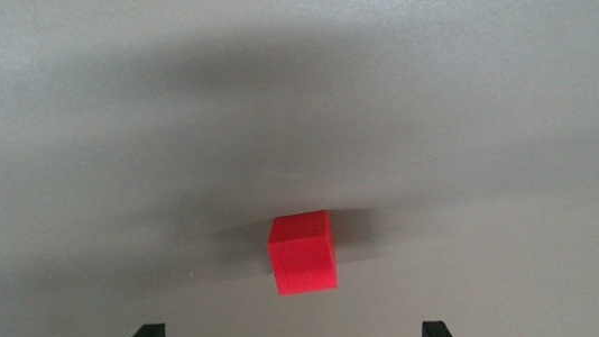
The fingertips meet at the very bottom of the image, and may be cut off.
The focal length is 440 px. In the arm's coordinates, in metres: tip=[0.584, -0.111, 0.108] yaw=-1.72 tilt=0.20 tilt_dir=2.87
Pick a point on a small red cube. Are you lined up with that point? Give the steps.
Small red cube: pixel (302, 252)
Spot straight below the gripper: (307, 224)
Offset right in the image ≈ -0.002 m
Offset up in the image ≈ -0.011 m
Image right, in the arm's axes = (cos(yaw), sin(yaw)) = (cos(-1.72), sin(-1.72)) = (-0.149, -0.989)
Image up, in the arm's axes = (-sin(yaw), cos(yaw)) = (0.989, -0.149)
Move = offset right × image right + offset up × image up = -0.002 × (-0.149, -0.989) + (-0.011) × (0.989, -0.149) = (-0.011, 0.004) m
Goal = tip + move = (0.584, -0.111) + (-0.011, 0.004) = (0.573, -0.107) m
Length of the move = √((-0.011)² + 0.004²) = 0.012 m
Lined up (within 0.02 m)? 0.012 < 0.02, so yes
